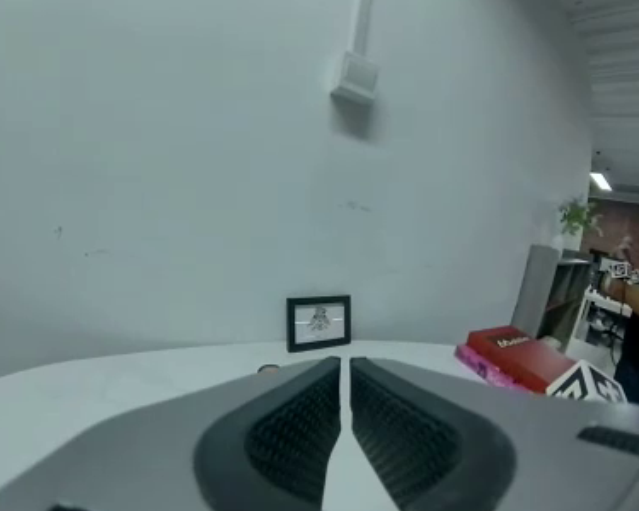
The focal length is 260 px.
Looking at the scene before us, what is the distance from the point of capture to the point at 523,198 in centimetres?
84.5

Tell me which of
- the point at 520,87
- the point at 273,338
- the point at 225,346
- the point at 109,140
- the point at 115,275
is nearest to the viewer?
the point at 109,140

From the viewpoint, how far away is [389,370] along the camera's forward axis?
0.328 ft

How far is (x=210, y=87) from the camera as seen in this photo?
0.390 meters

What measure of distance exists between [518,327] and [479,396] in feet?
4.259

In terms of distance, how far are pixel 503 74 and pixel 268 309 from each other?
1073mm

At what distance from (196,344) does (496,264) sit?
0.994 m

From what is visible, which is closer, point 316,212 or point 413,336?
point 316,212

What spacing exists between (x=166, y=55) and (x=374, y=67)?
401 mm

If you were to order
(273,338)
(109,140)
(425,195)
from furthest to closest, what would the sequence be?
(425,195) → (273,338) → (109,140)

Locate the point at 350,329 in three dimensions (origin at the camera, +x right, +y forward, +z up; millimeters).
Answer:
(72, 599, -177)

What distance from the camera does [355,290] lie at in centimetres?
61.4

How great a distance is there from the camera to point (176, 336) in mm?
477

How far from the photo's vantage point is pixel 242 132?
0.434 metres

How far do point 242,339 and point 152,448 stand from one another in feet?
1.687

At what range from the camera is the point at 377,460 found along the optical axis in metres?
0.091

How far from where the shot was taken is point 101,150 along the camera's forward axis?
13.76 inches

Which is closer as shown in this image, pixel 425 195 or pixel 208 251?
pixel 208 251

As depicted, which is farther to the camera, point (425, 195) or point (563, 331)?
point (563, 331)

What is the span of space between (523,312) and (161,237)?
4.474 ft

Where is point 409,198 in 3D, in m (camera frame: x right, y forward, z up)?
(0.227, 0.613, 0.143)

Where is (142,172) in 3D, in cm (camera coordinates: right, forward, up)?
(-31.0, 38.8, 13.9)

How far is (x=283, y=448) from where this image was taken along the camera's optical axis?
73mm
